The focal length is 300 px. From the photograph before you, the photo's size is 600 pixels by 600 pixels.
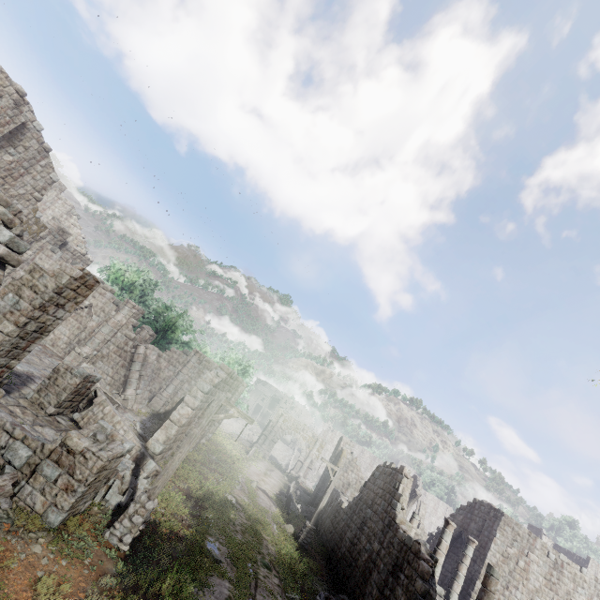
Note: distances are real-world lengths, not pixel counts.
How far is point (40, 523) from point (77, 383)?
702 centimetres

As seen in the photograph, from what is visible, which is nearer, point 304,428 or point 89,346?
point 89,346

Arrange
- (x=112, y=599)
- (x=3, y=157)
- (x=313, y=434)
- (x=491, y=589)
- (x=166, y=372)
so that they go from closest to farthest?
1. (x=112, y=599)
2. (x=491, y=589)
3. (x=3, y=157)
4. (x=166, y=372)
5. (x=313, y=434)

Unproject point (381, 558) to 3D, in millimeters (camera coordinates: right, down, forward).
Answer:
(3767, 11999, 13938)

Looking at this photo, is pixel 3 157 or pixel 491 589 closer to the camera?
pixel 491 589

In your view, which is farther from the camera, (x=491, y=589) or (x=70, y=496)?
(x=491, y=589)

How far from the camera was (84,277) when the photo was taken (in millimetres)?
10148

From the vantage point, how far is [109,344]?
75.0 ft

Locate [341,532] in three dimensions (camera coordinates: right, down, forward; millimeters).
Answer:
(2664, 14876, 19156)

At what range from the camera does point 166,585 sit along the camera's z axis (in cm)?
821

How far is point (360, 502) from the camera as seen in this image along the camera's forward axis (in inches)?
760

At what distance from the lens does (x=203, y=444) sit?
973 inches

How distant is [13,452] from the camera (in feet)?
26.5

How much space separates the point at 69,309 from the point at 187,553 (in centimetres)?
917

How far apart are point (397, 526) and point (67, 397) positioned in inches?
636

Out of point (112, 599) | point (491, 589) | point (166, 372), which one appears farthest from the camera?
point (166, 372)

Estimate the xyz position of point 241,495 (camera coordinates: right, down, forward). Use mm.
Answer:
(-3668, 12237, 18781)

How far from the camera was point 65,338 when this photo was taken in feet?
75.2

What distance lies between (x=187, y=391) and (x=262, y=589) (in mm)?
18448

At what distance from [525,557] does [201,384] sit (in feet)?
82.5

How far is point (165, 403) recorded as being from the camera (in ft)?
86.0

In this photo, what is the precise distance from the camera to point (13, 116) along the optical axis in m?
18.4

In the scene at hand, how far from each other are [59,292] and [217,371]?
9.63m
